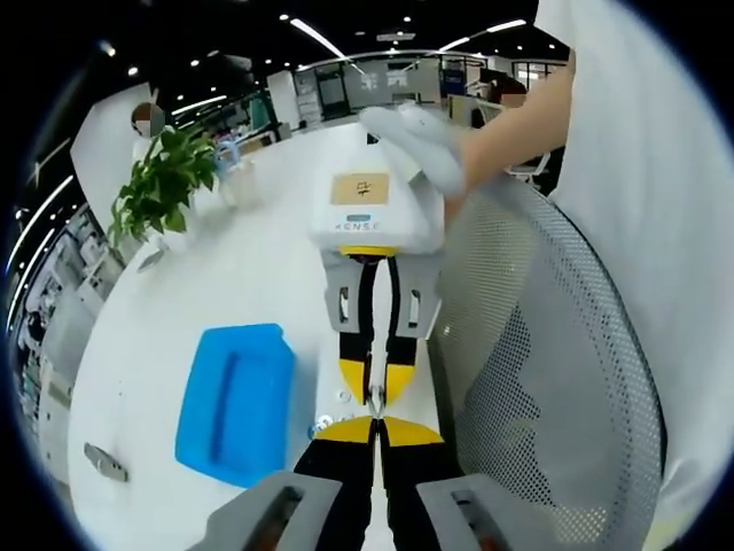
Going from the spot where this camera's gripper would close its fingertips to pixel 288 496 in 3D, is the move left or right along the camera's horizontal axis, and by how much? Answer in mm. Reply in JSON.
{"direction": "left", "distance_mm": 30}

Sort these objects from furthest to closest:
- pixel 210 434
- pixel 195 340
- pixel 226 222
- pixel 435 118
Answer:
pixel 226 222, pixel 195 340, pixel 210 434, pixel 435 118

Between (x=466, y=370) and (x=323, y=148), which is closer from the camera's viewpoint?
(x=466, y=370)

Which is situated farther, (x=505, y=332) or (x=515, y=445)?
(x=505, y=332)

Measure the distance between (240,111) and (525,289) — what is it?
17.158 ft

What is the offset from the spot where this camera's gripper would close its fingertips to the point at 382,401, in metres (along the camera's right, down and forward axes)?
(-0.001, 0.027, 0.075)

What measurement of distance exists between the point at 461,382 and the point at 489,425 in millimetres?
59

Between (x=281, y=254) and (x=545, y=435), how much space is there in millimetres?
456

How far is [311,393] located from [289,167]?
0.832 meters

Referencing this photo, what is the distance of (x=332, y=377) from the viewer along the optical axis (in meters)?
0.251

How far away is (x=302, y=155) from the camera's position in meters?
0.843

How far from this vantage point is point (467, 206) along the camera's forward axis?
0.269 meters

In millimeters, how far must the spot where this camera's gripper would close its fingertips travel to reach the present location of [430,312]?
75

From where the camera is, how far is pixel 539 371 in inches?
6.94

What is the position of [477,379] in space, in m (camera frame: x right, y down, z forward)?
(0.104, 0.086, 0.234)

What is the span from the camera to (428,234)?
0.326 ft

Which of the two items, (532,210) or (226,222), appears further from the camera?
(226,222)

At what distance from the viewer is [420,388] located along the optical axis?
0.756 ft

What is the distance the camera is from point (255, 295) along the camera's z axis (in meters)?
0.347

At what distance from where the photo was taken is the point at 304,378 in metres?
0.253

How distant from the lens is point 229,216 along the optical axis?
57.1 centimetres

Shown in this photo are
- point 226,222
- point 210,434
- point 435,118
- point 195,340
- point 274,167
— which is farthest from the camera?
point 274,167

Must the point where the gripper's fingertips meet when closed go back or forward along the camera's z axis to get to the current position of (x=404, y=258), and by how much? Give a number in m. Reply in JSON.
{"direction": "forward", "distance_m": 0.041}

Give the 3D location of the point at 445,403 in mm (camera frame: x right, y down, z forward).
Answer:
(74, 118, 249)

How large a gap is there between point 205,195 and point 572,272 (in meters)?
1.221

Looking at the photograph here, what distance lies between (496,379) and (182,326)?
1.598ft

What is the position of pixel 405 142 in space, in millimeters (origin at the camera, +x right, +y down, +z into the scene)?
(10, -64, 84)
